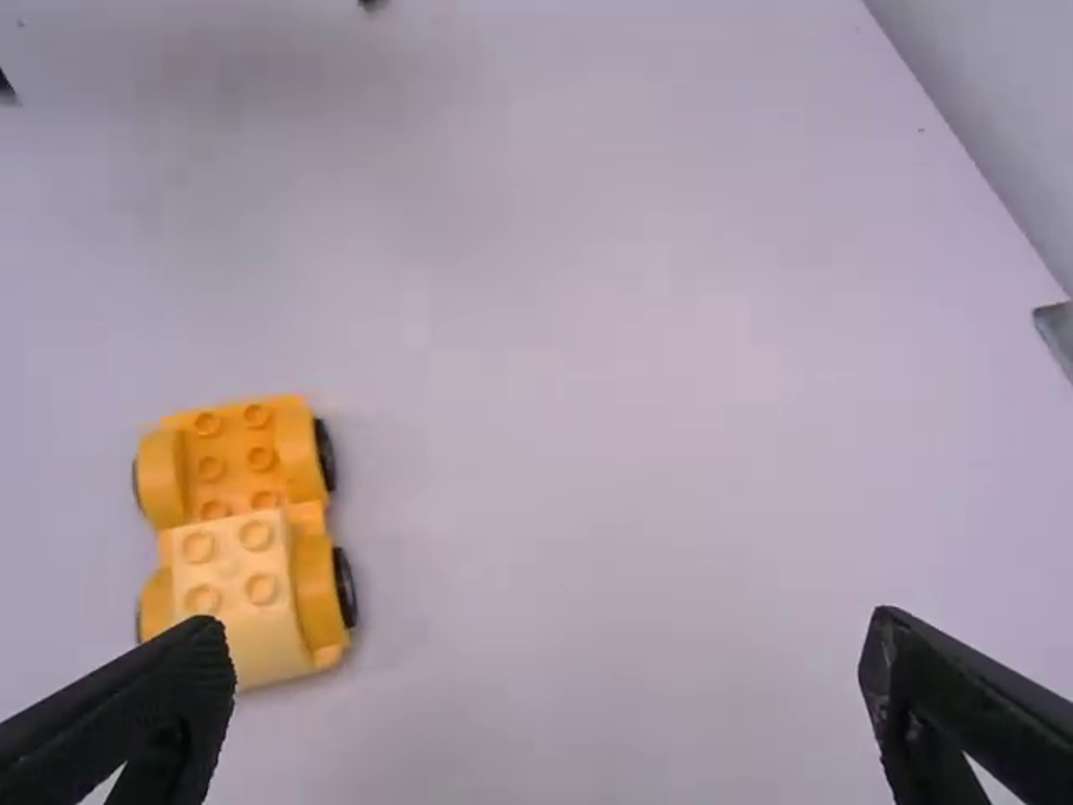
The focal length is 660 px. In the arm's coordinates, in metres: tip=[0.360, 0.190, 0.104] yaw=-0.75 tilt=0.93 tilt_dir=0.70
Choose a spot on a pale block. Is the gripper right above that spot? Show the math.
Pale block: at (240, 587)
Going straight down, the gripper lands at: (481, 701)
Gap right in the image ~ -0.073 m
Gap up in the image ~ 0.028 m
Image right, in the arm's axes = (cos(yaw), sin(yaw)) = (cos(-0.75), sin(-0.75)) = (0.732, -0.682)
Image up, in the arm's axes = (-sin(yaw), cos(yaw)) = (0.682, 0.732)
Move = gap right * image right + gap up * image up = -0.073 * (0.732, -0.682) + 0.028 * (0.682, 0.732) = (-0.034, 0.070) m
New position = tip + move = (0.360, 0.190) + (-0.034, 0.070) = (0.326, 0.260) m
Length of the move = sqrt((-0.034)**2 + 0.070**2) = 0.078 m
Lined up (within 0.02 m)? 0.078 >= 0.02, so no
